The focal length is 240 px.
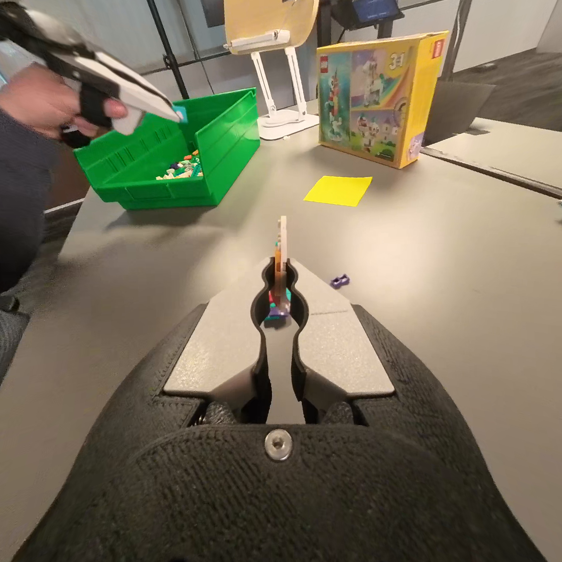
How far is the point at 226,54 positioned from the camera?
7.422 ft

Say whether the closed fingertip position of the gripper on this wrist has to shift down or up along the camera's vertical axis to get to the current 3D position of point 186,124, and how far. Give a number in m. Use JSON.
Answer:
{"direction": "up", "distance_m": 0.345}

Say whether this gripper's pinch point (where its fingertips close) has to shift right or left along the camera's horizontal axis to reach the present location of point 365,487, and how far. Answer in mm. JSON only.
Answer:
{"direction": "right", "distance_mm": 16}

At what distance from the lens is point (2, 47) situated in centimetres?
182.9

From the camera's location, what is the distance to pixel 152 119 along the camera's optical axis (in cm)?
47.5

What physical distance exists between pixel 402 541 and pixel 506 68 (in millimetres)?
5077

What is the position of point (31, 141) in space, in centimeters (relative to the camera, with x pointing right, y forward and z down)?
(-29.6, 27.9, -16.5)

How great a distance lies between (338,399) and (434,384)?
2.8 cm

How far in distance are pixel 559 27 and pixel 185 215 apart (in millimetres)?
5650

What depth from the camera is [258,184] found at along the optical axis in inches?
15.98

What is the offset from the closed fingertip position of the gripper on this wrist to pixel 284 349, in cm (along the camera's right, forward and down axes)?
(0.3, 3.7, 6.9)

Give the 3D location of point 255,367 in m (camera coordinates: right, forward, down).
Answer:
(-0.008, 0.071, 0.026)

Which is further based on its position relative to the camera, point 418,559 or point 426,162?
point 426,162

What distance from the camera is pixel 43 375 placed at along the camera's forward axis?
8.28 inches

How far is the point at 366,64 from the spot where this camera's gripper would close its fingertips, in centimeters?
34.9

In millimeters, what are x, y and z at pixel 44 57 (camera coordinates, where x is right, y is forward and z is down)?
(-228, 227, -215)

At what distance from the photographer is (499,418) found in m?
0.138

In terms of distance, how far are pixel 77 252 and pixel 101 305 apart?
150 mm

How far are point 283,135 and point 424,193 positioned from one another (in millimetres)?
381

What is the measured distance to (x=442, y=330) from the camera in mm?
179

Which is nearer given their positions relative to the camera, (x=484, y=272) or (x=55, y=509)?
(x=55, y=509)

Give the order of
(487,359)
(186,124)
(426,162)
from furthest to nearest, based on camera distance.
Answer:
1. (186,124)
2. (426,162)
3. (487,359)

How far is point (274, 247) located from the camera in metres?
0.280

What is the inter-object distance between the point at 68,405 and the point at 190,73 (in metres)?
3.020

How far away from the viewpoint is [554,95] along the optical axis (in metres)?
2.217

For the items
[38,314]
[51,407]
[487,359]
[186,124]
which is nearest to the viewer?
[487,359]
